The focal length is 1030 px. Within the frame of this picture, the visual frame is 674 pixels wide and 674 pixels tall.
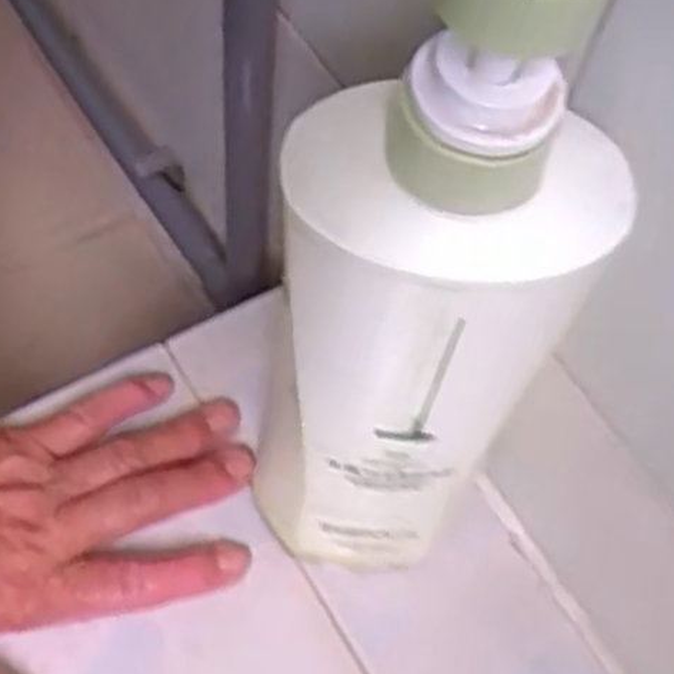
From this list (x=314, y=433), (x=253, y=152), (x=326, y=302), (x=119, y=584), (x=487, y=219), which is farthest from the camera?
(x=253, y=152)

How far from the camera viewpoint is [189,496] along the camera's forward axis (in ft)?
1.278

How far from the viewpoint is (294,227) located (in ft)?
0.765

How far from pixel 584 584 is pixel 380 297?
20.9 centimetres

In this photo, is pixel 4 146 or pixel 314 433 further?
pixel 4 146

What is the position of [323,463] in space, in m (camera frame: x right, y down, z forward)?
(-0.004, 0.041, 0.328)

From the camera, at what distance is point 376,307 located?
0.802ft

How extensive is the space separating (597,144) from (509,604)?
0.710 feet

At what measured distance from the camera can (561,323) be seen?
0.258 meters

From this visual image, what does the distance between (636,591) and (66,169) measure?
0.483 metres

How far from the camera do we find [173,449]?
40.1 cm

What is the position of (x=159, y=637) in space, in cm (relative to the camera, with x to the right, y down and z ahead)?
(-6.7, 11.4, 38.4)

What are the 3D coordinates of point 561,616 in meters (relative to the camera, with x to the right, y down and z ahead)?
(0.089, 0.110, 0.405)

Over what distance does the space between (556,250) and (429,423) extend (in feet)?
0.262

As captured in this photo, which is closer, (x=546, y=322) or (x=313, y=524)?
(x=546, y=322)

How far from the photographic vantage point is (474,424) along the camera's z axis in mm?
301

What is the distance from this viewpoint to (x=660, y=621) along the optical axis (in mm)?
364

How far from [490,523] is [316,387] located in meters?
0.159

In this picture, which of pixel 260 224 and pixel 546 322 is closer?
pixel 546 322

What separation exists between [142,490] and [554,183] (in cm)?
21.0

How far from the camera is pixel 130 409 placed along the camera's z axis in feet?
1.365

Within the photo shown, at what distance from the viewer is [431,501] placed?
1.131 feet

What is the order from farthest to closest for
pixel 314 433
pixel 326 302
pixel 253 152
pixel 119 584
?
pixel 253 152, pixel 119 584, pixel 314 433, pixel 326 302
